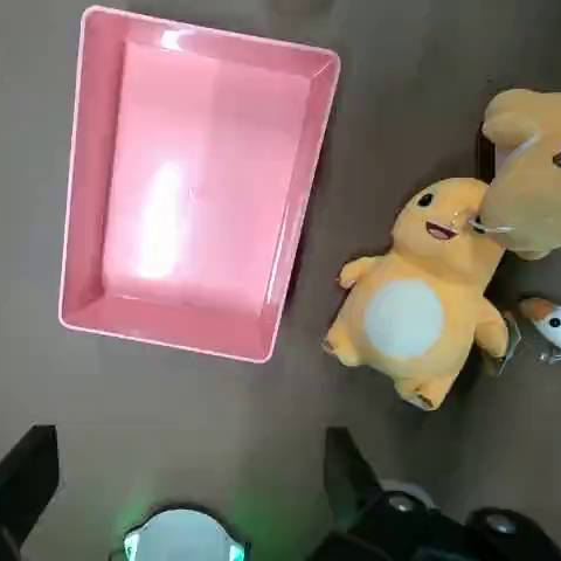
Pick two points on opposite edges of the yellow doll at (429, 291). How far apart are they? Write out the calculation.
Physical size ≈ 15.5 cm
Edges: (390, 252), (494, 356)
Size in pixels = √((494 − 390)² + (356 − 252)²) = 147 px
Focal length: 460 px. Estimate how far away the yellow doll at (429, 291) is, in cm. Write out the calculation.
Distance from the camera = focal length × physical size / size in pixels = 460 × 15.5 / 147 = 48.5 cm
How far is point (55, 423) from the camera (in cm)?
65.7
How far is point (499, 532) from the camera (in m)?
0.086
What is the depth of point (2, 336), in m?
0.620
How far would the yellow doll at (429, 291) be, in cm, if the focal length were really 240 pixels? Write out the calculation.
Distance from the camera = focal length × physical size / size in pixels = 240 × 15.5 / 147 = 25.3 cm
